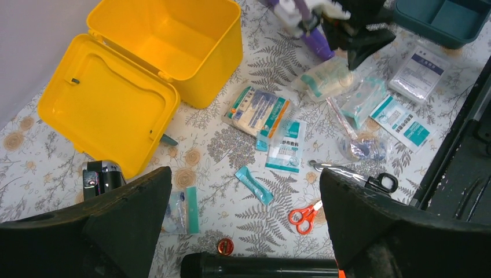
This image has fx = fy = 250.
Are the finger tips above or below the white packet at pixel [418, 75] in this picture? Below.
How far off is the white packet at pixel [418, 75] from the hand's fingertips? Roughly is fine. ~45 cm.
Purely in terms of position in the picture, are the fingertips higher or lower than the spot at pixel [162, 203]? Higher.
